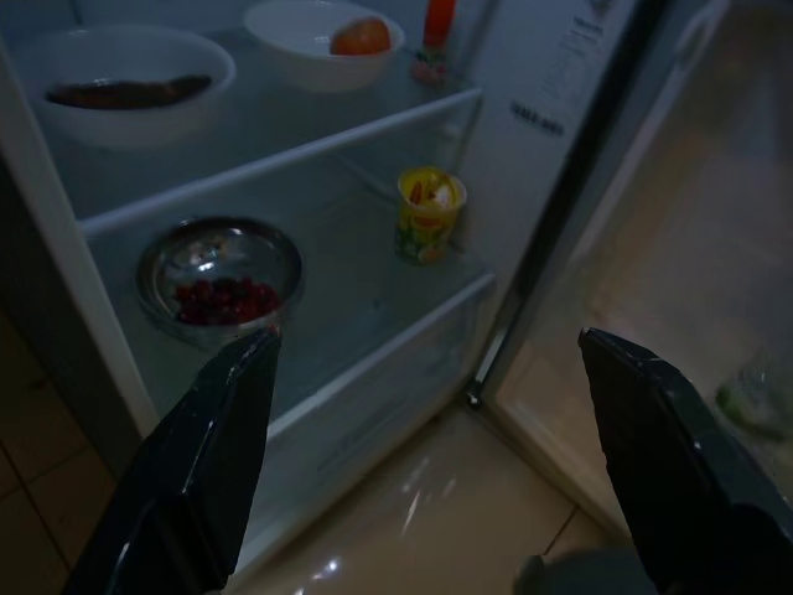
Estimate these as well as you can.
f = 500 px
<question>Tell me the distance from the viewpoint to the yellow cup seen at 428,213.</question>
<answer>22.9 in</answer>
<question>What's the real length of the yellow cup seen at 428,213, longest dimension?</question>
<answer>4.4 in</answer>
